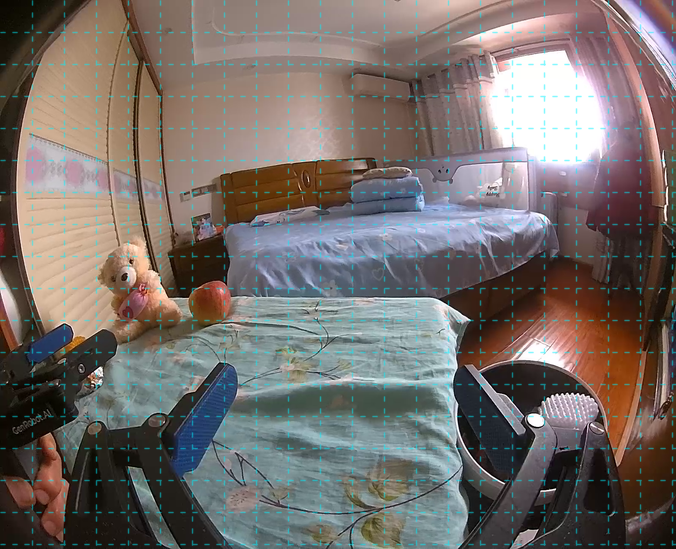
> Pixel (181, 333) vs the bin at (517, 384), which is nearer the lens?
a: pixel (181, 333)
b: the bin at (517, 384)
b
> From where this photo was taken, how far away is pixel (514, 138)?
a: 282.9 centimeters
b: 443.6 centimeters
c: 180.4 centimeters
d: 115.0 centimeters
c
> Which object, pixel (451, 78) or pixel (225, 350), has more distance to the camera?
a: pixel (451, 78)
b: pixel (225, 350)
a
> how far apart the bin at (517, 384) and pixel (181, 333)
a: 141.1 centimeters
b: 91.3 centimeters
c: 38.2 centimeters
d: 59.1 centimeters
d
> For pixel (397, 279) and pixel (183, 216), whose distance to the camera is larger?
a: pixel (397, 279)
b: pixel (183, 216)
b
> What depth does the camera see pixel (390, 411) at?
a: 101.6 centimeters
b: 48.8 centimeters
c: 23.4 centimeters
c
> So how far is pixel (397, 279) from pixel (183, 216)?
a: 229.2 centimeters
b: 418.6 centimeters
a
